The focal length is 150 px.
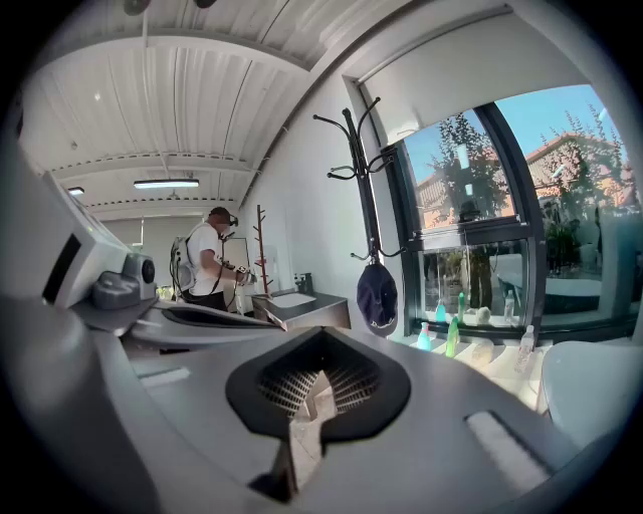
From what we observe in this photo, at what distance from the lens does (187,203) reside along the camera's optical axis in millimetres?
3133

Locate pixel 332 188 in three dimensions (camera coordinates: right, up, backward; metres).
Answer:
(0.060, 0.477, -1.036)

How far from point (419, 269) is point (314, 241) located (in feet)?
2.736

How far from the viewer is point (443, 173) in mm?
696

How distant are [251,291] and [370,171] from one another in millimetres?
2552

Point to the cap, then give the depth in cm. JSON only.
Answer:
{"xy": [378, 294], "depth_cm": 40.2}

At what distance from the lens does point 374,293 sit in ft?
1.322

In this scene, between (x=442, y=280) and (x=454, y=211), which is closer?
(x=454, y=211)

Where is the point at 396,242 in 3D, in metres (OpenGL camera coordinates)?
(0.453, 0.076, -0.893)

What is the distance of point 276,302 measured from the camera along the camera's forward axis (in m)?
1.068

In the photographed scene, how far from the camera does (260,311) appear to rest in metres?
1.047

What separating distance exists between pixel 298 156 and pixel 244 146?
134.0 cm

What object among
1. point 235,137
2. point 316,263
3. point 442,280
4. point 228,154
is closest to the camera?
point 442,280

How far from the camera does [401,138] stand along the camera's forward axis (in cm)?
76.5

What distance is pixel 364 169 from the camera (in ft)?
1.738

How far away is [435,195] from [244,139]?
2514mm

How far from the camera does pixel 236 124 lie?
1.480 meters

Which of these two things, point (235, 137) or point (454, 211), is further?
point (235, 137)
